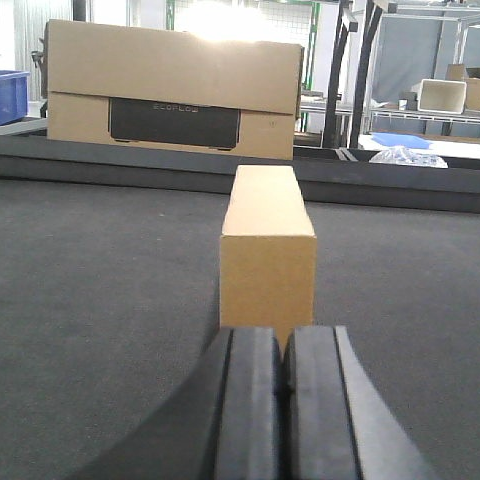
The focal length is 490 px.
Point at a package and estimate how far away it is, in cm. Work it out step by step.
Location: (128, 85)
Edges: (48, 79), (298, 101)
Span in the image = √((298 − 48)² + (101 − 79)²) = 251 px
Real span ≈ 47.7 cm
Depth = focal length × real span / span in the image = 490 × 47.7 / 251 = 93.1 cm
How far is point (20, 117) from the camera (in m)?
1.95
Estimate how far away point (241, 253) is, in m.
0.28
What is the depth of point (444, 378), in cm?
43.1
